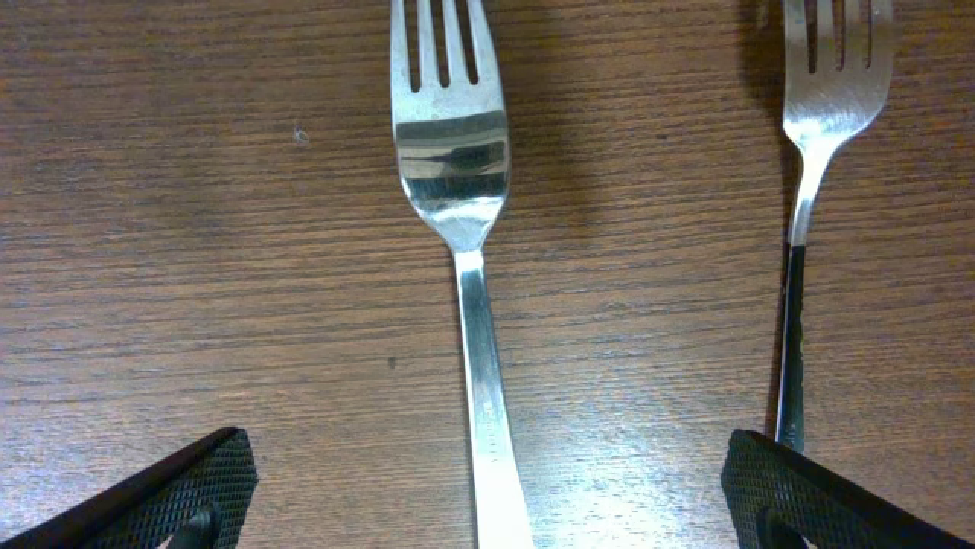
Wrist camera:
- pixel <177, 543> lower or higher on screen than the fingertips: lower
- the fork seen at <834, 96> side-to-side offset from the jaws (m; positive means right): 0.08
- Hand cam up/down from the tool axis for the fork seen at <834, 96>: up
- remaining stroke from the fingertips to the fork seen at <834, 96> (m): 0.05
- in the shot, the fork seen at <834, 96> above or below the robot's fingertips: above
